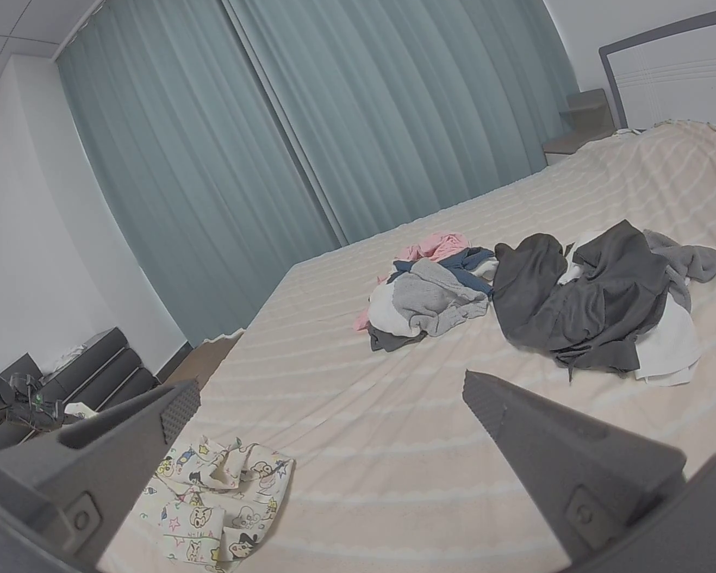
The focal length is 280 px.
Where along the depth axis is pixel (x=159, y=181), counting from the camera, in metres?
About 1.585 m.

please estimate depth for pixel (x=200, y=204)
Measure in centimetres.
About 166.9 cm.

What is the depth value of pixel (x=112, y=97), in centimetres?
About 126.9 cm.

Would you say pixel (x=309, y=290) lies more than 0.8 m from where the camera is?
Yep.

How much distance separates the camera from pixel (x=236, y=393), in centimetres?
About 69.8 cm.

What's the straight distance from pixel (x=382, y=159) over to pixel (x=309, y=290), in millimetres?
About 864 mm.

